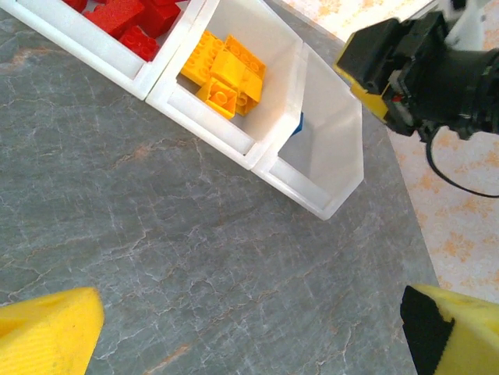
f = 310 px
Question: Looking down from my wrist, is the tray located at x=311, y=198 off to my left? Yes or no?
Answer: no

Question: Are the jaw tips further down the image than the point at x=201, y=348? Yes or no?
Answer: no

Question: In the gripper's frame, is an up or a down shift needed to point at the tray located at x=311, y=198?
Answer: down

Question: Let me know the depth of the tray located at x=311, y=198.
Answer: 0.348 meters

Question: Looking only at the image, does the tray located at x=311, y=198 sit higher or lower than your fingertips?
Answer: higher

